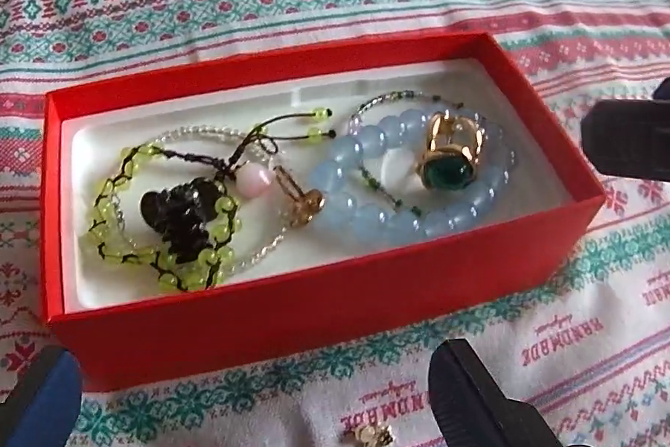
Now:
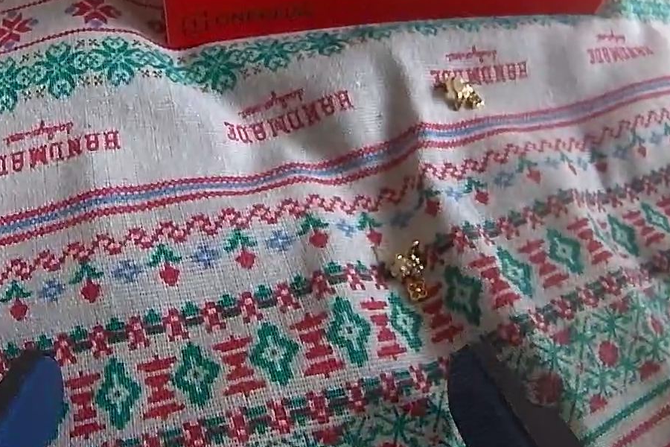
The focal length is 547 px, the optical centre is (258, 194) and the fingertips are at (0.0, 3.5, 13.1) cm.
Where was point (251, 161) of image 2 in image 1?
out of view
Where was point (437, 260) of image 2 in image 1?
out of view
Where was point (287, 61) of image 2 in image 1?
[201, 419]
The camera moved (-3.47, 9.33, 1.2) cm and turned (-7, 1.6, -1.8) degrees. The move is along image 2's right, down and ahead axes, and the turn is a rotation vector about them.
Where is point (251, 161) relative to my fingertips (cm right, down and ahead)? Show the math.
In image 1: out of view, so can't triangulate
Estimated depth: about 15.1 cm
Right of the camera = (x - centre x) * depth / focal length = (251 - 258) * 15.1 / 547 = -0.2 cm
Down from the camera = (y - centre y) * depth / focal length = (161 - 194) * 15.1 / 547 = -0.9 cm
From the fingertips = (right, down, depth) - fingertips = (-0.2, -0.9, 15.1) - (0.0, 3.5, 13.1) = (-0.2, -4.4, 2.0) cm
Would closing now pinch that exact spot? no
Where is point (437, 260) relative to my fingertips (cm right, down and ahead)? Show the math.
In image 1: out of view, so can't triangulate
Estimated depth: about 13.7 cm
Right of the camera: about 4.7 cm
Down from the camera: about 1.7 cm
From the fingertips = (right, down, depth) - fingertips = (4.7, 1.7, 13.7) - (0.0, 3.5, 13.1) = (4.7, -1.8, 0.6) cm
Would closing now pinch that exact spot? maybe
